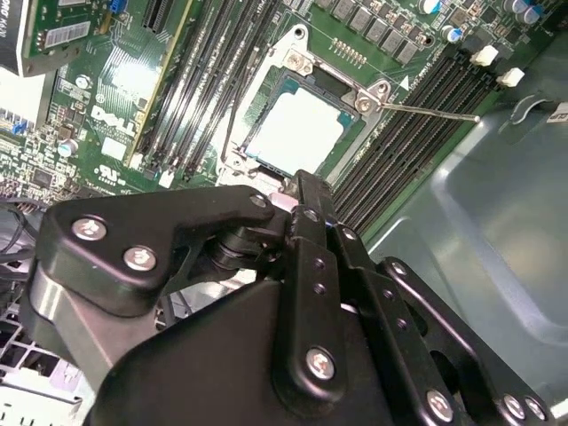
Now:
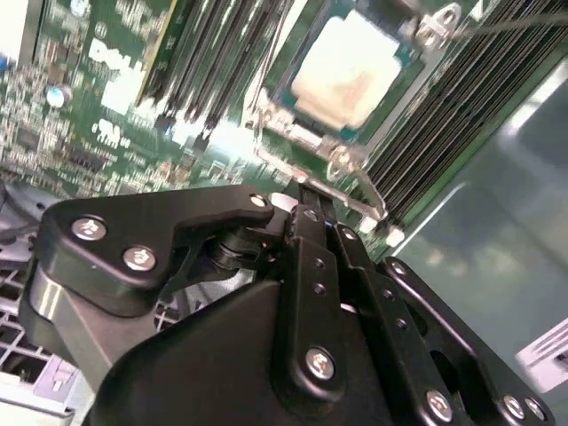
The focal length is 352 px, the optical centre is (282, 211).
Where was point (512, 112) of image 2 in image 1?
[443, 160]
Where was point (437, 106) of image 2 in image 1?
[378, 155]
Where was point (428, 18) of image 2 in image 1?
[363, 91]
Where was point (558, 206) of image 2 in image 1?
[460, 248]
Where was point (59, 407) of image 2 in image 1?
[70, 396]
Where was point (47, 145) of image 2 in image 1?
[58, 183]
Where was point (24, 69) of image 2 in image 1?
[39, 127]
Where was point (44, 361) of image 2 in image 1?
[58, 359]
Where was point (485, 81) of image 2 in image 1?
[417, 136]
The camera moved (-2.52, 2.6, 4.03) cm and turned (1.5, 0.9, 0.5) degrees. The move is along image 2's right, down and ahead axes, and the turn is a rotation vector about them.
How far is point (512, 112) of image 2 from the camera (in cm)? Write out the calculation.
Same point in image 1: (443, 160)
Lens distortion: small
Corrected for the turn = (443, 160) rotated by (-1.5, -0.9, -0.5) degrees = (435, 168)
Parallax in x = 435 - 512 = -77 px
Pixels from centre = 435 - 282 = 153 px
Depth = (focal length × move right - pixels from centre × move ahead) / parallax = (352 × (-2.52) - 153 × 4.03) / (-77) = (-887.04 - 616.59) / (-77) = -1503.63 / (-77) = 19.5 cm
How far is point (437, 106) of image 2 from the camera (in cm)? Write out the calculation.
Same point in image 1: (378, 155)
Lens distortion: small
Corrected for the turn = (378, 155) rotated by (-1.5, -0.9, -0.5) degrees = (371, 164)
Parallax in x = 371 - 437 = -66 px
Pixels from centre = 371 - 282 = 89 px
Depth = (focal length × move right - pixels from centre × move ahead) / parallax = (352 × (-2.52) - 89 × 4.03) / (-66) = (-887.04 - 358.67) / (-66) = -1245.71 / (-66) = 18.9 cm
